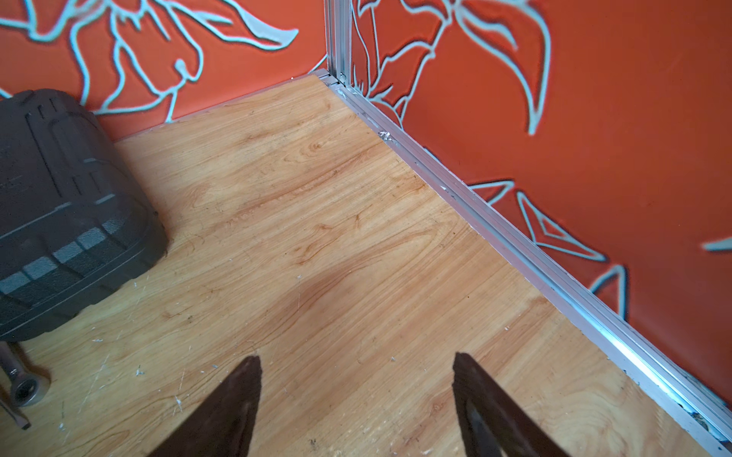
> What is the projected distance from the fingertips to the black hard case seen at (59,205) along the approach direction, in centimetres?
12.6
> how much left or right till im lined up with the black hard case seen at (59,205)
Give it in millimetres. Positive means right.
-243
